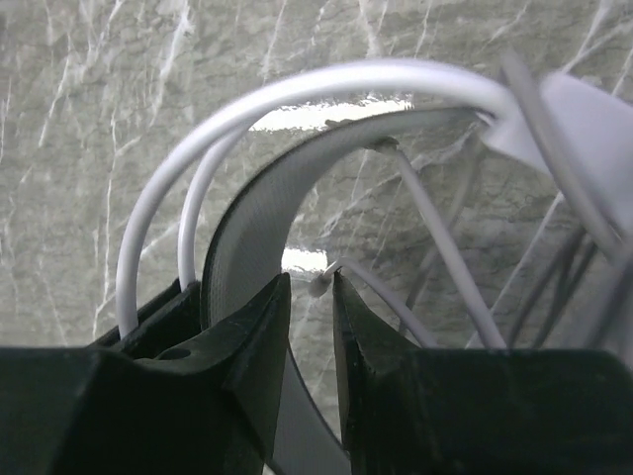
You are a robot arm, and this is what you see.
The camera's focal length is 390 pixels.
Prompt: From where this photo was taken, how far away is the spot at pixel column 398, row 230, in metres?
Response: The camera is 0.238 m from the spot at pixel column 398, row 230.

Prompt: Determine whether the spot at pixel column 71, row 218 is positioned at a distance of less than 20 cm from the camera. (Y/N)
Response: N

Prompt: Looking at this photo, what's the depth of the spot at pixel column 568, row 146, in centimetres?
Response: Its depth is about 7.8 cm.

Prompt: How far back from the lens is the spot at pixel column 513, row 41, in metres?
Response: The depth is 0.195 m.

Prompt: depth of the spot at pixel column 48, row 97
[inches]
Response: 12.1 in, roughly.

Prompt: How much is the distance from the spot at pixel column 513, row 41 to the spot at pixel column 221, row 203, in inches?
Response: Approximately 8.0 in.

